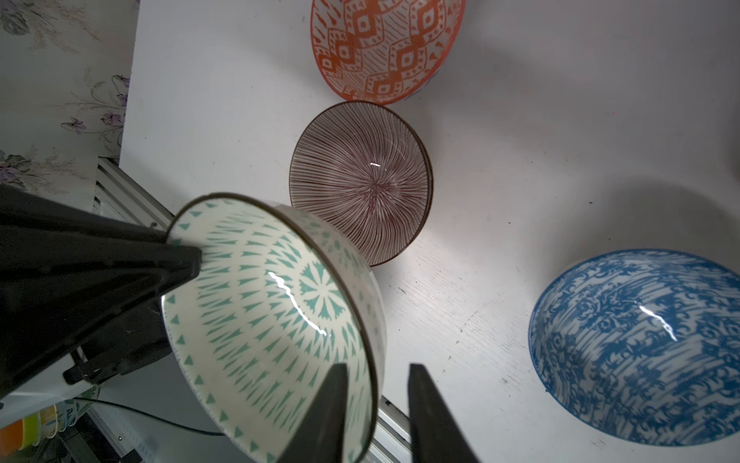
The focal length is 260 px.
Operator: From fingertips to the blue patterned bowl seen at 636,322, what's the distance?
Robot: 21.8 centimeters
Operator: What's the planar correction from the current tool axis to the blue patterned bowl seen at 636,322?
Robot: right 19.5 centimeters and down 5.5 centimeters
